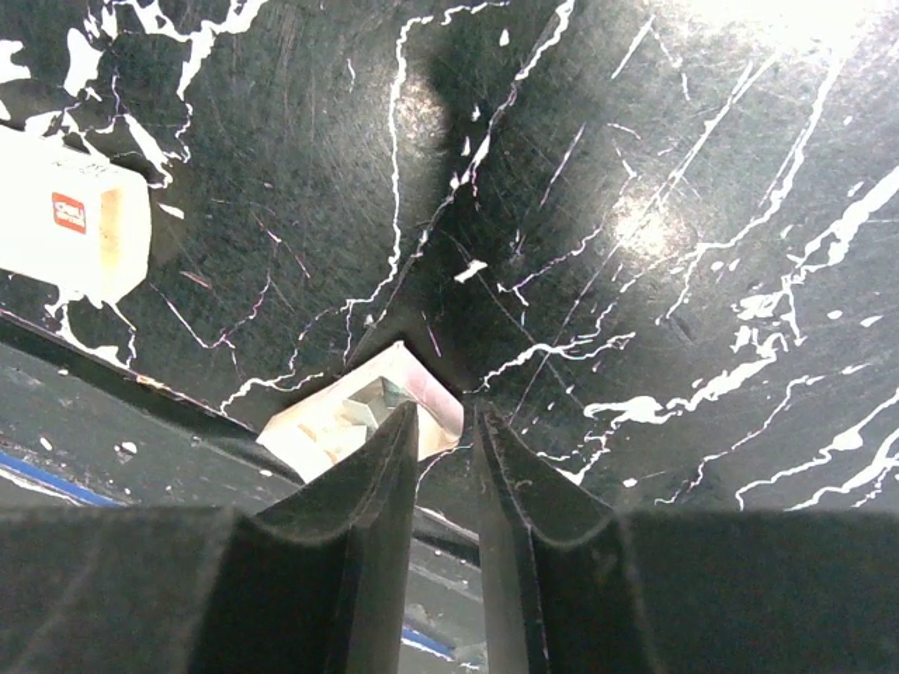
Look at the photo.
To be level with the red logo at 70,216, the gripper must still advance 2.0cm.
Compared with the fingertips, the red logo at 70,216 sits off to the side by 8.4cm left.
